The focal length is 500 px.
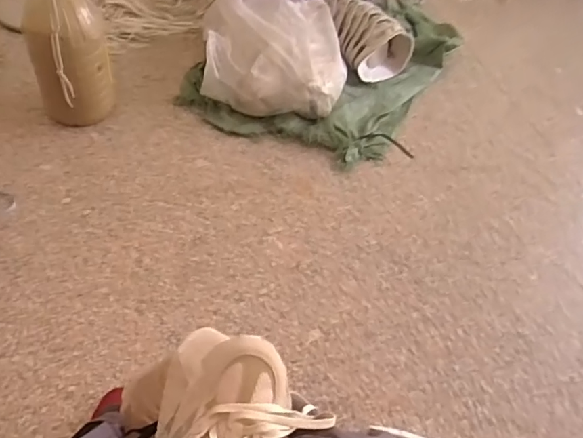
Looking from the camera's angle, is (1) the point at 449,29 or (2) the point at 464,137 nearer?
(2) the point at 464,137

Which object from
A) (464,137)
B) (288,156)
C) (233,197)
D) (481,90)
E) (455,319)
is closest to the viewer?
(455,319)

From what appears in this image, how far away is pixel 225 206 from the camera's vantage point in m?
1.200

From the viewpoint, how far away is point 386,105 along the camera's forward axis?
1554 mm

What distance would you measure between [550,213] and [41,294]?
123.4 cm

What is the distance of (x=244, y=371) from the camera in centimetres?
45.4

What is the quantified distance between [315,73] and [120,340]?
0.872 m

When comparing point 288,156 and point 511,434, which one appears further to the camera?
point 288,156

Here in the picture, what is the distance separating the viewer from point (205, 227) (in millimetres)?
1136

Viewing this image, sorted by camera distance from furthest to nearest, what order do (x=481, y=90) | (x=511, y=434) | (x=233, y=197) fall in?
(x=481, y=90)
(x=233, y=197)
(x=511, y=434)

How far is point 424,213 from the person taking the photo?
1300 mm

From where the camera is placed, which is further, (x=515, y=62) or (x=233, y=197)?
(x=515, y=62)

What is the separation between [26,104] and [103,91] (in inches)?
10.49

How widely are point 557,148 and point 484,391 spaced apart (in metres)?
0.865

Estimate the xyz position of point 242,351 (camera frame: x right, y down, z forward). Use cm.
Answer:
(-4.8, 12.5, 46.0)

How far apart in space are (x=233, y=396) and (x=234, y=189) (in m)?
0.842

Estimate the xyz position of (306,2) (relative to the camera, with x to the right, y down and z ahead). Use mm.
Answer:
(33, -689, 1668)

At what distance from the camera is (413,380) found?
3.244ft

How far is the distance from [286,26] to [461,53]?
2.102ft

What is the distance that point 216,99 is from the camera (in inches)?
55.55

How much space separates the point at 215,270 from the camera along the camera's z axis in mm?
1079

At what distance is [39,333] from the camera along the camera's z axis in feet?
2.968

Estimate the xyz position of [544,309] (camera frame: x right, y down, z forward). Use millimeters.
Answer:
(527, 197, 1165)
